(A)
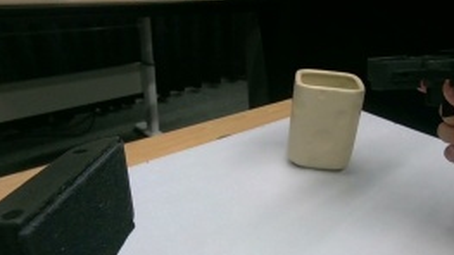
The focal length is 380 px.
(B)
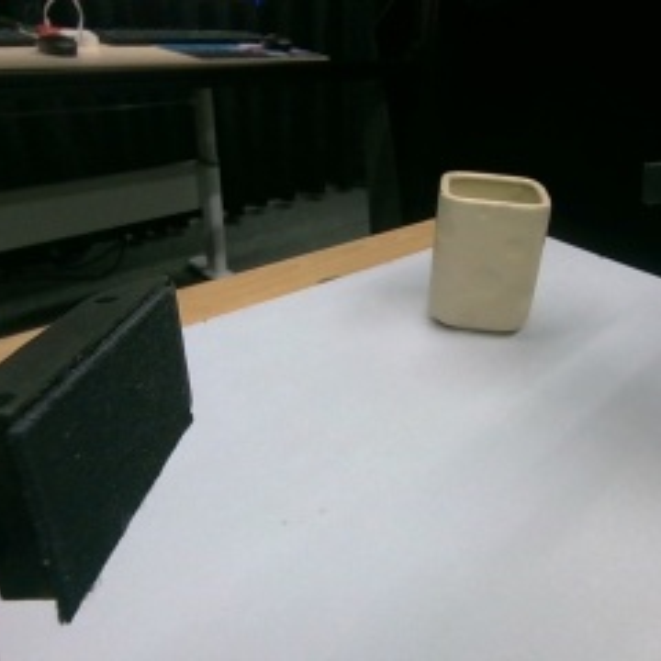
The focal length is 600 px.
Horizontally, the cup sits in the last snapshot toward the right.
